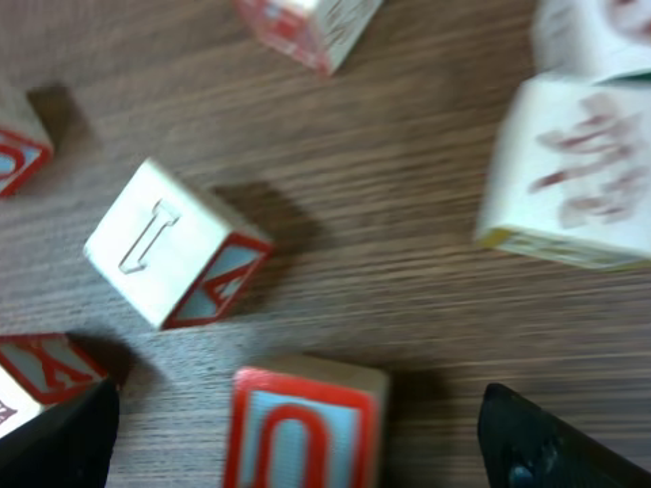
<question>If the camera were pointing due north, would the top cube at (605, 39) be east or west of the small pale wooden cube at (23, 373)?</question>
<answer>east</answer>
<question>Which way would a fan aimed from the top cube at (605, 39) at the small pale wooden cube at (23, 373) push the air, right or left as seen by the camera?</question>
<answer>left</answer>
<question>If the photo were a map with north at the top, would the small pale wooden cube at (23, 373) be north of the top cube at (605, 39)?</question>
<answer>no</answer>
